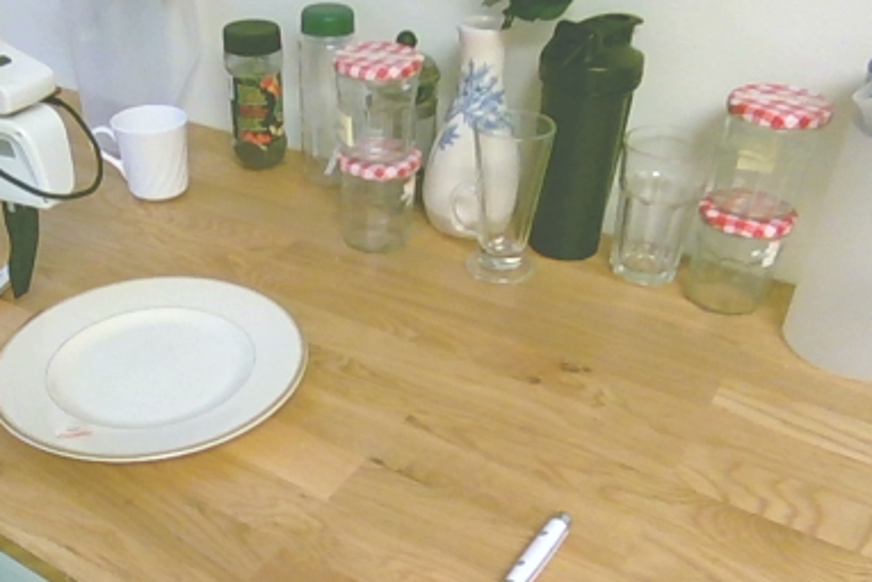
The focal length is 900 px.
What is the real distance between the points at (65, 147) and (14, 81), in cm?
6.3
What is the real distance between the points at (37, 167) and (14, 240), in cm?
8.7
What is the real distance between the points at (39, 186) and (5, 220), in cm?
6.3
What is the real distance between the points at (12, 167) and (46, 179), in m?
0.031
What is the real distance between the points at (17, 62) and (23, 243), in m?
0.147
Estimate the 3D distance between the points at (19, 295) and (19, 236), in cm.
6.0
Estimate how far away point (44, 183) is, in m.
0.711
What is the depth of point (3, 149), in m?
0.712
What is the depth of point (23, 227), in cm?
76.1
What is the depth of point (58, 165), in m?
0.719
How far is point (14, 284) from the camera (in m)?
0.791
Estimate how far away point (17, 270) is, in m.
0.782
